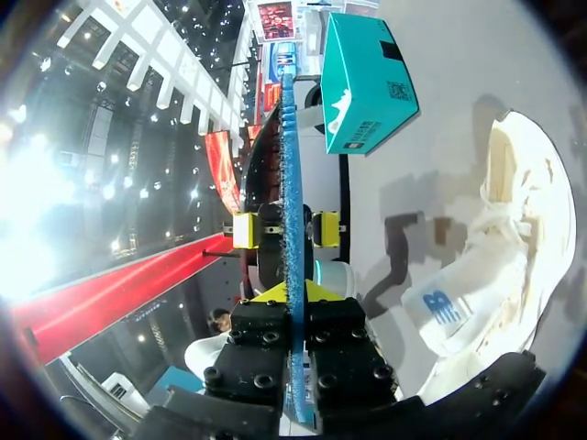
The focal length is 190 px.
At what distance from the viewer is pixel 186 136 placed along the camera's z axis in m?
5.640

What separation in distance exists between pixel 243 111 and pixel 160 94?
3446mm

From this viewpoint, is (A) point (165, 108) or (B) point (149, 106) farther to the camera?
(A) point (165, 108)

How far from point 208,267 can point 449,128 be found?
24.484 feet

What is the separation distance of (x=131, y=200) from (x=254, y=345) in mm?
6032

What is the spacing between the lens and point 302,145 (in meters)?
2.533

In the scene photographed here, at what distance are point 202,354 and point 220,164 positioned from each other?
695.1 cm

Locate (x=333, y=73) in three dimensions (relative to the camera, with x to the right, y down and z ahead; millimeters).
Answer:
(123, -476, 548)

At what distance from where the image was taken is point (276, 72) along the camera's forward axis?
238.38 inches

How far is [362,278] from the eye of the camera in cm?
70.8

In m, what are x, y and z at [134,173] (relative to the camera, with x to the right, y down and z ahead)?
(-4.605, -1.046, 3.976)

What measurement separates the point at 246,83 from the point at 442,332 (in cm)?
888.2

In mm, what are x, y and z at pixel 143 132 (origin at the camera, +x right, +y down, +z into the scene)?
(-4552, -2313, 4048)

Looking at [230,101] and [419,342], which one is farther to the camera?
[230,101]

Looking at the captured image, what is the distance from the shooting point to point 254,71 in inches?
259.34

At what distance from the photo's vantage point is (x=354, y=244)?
33.70 inches

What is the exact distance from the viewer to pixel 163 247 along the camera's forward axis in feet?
16.328

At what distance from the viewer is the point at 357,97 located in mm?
280

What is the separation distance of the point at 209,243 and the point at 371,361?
738.3 centimetres

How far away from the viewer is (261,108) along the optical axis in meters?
6.643

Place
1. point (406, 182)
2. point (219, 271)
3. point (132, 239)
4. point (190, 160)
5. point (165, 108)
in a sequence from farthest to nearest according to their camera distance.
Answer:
1. point (219, 271)
2. point (190, 160)
3. point (165, 108)
4. point (132, 239)
5. point (406, 182)

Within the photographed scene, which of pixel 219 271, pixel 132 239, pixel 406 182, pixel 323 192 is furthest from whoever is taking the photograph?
pixel 219 271

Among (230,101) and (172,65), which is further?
(230,101)
